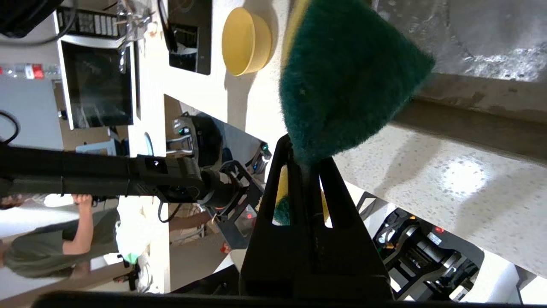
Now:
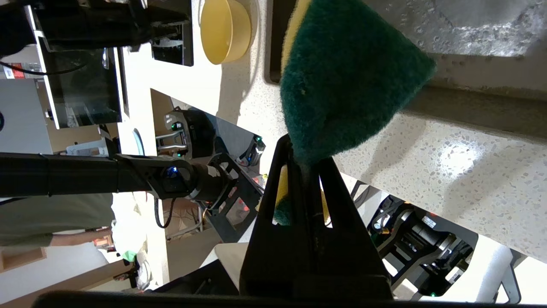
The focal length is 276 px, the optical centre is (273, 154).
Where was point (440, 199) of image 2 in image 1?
[452, 216]
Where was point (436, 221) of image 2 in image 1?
[442, 238]
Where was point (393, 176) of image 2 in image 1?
[406, 192]
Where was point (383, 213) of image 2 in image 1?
[388, 228]
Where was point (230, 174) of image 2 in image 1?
[241, 182]
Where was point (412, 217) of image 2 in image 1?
[417, 233]
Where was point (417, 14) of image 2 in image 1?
[432, 36]
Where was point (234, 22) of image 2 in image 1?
[255, 37]
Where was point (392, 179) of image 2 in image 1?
[404, 194]
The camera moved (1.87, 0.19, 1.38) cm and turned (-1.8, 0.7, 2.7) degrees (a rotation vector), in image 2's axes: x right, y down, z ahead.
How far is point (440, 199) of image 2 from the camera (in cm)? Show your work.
In image 1: (452, 216)
Lens distortion: small
With the camera's turn undone = (452, 216) rotated by (1.8, -0.7, -2.7) degrees = (449, 198)
Disparity in x = 449 - 440 = 9 px, too small to triangulate
Depth by eye ≈ 29.1 cm
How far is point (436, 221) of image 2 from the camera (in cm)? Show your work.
In image 1: (442, 238)
Lens distortion: small
With the camera's turn undone = (442, 238) rotated by (1.8, -0.7, -2.7) degrees = (439, 220)
Disparity in x = 439 - 436 = 3 px, too small to triangulate
Depth by eye ≈ 91.0 cm
